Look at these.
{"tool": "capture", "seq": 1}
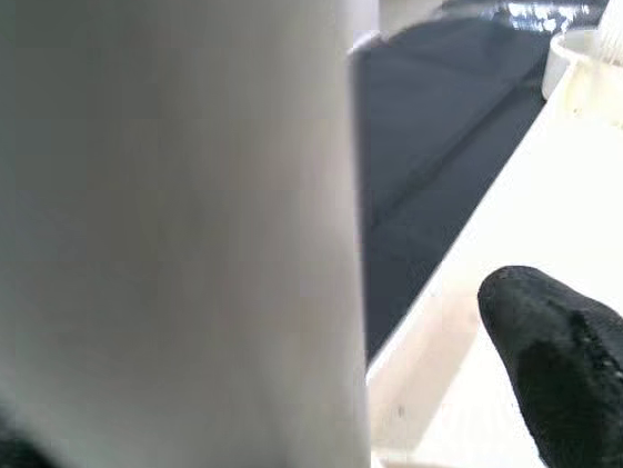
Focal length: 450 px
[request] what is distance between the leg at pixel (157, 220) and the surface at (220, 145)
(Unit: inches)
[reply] 0.6 inches
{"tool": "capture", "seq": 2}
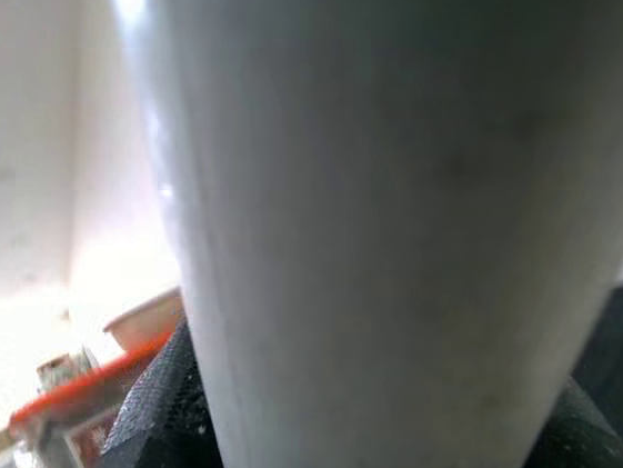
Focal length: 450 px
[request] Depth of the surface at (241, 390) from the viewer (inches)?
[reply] 2.5 inches
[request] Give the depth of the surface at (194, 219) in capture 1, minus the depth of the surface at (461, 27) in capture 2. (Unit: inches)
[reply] 0.9 inches
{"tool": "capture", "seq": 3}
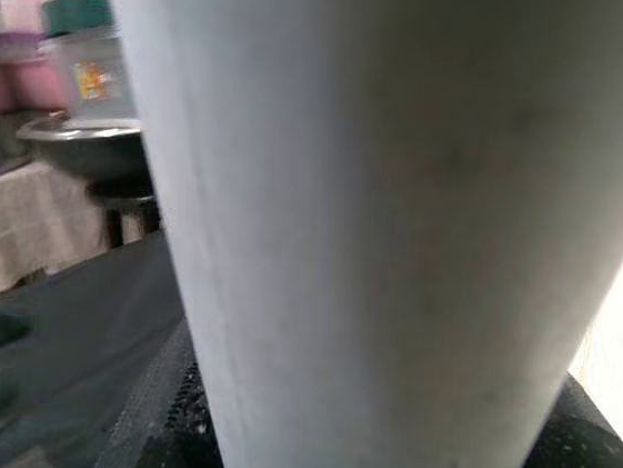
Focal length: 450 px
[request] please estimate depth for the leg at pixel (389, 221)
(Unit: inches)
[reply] 1.8 inches
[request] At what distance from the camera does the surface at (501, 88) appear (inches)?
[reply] 1.7 inches
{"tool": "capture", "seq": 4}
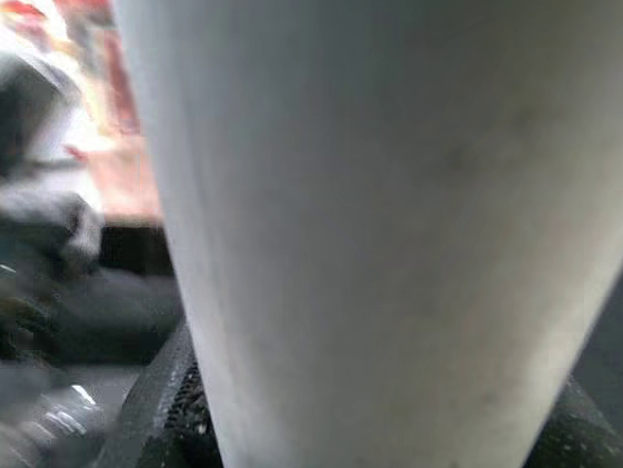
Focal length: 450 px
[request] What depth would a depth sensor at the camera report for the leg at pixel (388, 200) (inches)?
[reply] 1.9 inches
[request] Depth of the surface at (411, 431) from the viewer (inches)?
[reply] 2.4 inches
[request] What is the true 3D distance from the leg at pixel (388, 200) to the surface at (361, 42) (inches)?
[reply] 0.6 inches
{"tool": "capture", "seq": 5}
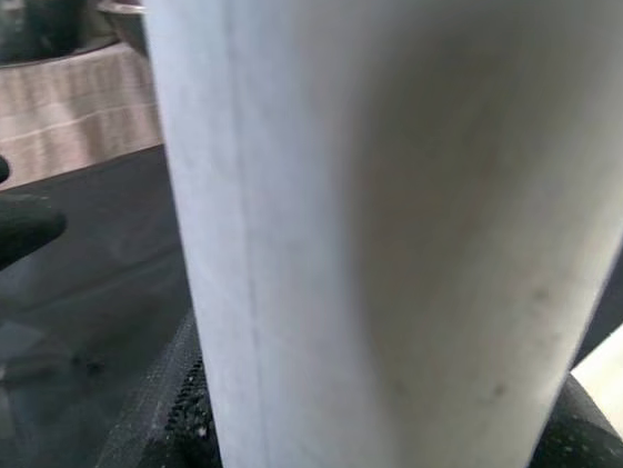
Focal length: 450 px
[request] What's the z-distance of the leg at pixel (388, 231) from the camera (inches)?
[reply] 1.9 inches
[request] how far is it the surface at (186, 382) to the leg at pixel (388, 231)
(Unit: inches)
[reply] 1.6 inches
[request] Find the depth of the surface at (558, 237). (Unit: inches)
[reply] 1.9 inches
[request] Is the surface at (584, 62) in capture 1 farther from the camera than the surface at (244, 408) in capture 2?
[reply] yep
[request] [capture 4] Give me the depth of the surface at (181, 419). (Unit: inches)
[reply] 2.4 inches
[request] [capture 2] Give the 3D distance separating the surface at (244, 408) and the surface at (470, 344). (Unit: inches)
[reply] 1.3 inches
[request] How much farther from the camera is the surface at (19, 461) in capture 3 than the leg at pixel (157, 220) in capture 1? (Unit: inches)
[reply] 6.4 inches
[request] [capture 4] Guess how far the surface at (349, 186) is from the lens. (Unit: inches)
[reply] 1.8 inches
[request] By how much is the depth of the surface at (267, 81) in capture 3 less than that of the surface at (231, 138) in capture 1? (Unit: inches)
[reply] 0.9 inches
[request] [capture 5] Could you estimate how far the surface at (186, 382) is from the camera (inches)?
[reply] 2.6 inches
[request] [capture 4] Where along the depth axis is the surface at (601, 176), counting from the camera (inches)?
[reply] 1.9 inches
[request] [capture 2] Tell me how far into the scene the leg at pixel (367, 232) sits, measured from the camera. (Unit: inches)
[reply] 1.9 inches
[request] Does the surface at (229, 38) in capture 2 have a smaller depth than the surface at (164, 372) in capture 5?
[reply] yep
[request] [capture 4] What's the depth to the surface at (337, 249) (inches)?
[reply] 1.9 inches
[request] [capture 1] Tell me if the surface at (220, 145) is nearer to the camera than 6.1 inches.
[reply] yep
